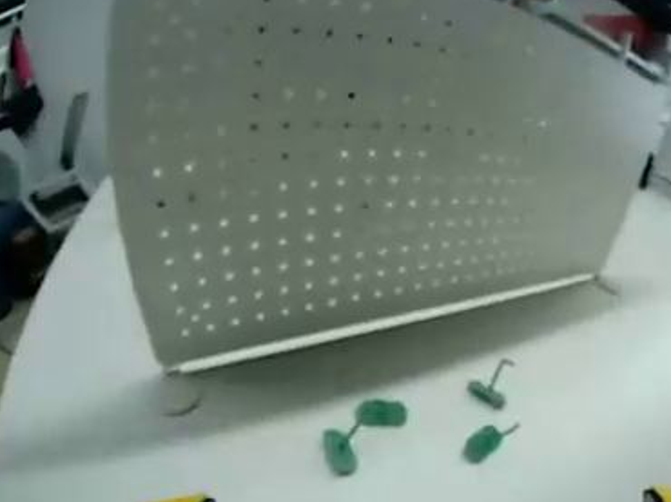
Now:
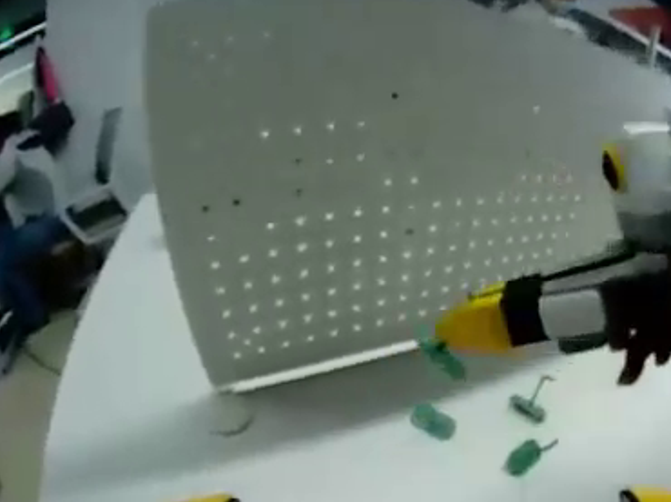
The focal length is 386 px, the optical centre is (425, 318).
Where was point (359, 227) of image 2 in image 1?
[314, 200]
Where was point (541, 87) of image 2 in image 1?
[506, 67]
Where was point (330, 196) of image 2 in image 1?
[285, 167]
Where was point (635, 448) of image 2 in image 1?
[600, 435]
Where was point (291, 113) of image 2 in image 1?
[251, 84]
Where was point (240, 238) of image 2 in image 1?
[190, 205]
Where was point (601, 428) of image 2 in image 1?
[563, 415]
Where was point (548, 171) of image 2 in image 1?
[510, 152]
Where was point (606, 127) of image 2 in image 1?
[571, 113]
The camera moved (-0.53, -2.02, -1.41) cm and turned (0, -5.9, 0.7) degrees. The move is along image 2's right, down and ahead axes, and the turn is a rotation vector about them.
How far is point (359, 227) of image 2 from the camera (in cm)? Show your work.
Match in image 1: (314, 200)
Lens distortion: too large to triangulate
Estimated depth ≈ 33.4 cm
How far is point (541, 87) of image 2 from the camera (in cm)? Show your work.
Match in image 1: (506, 67)
Lens distortion: too large to triangulate
Estimated depth ≈ 32.4 cm
